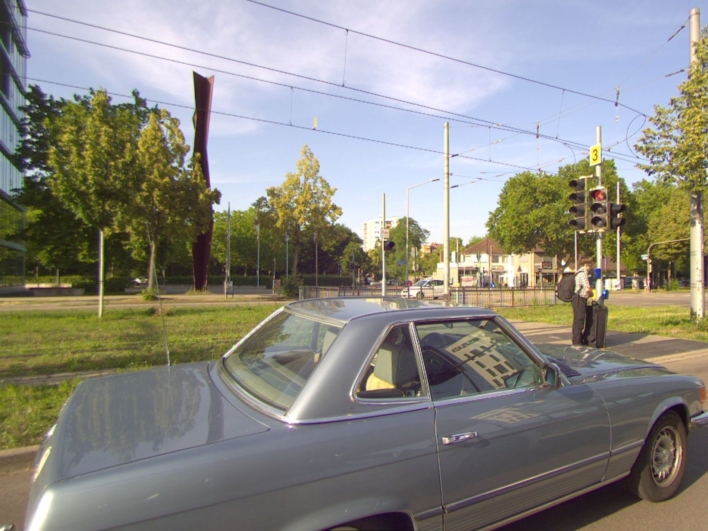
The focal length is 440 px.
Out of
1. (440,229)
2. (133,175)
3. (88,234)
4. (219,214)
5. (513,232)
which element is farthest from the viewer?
(219,214)

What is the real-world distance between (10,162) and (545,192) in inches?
2129

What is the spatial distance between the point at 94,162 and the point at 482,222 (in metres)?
53.0

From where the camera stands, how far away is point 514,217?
175 feet

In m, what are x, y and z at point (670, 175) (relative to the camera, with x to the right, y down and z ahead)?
(8.13, -2.22, 10.84)

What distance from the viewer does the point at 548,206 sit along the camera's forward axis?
50658 millimetres

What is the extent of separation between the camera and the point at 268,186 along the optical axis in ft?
102

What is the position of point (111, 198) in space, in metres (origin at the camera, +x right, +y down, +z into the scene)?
(-7.51, -1.98, 13.89)

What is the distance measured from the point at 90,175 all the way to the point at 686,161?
1533 centimetres

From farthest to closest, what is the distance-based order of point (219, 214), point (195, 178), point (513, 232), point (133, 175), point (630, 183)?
point (630, 183) → point (219, 214) → point (513, 232) → point (195, 178) → point (133, 175)

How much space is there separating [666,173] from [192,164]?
24384mm

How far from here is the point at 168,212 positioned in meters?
27.3

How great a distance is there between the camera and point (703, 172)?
31.8 feet

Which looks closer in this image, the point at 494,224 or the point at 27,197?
the point at 27,197

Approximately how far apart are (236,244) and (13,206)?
25.2 meters

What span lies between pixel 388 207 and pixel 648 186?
219ft

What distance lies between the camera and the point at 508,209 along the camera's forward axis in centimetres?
5339

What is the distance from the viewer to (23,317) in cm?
1319

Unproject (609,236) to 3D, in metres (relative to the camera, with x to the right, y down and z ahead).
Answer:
(30.32, -3.33, 50.48)

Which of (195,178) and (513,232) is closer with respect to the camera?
(195,178)

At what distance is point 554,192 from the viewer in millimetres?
52549

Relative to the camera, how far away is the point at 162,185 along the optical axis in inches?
1009

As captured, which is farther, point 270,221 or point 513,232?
point 513,232
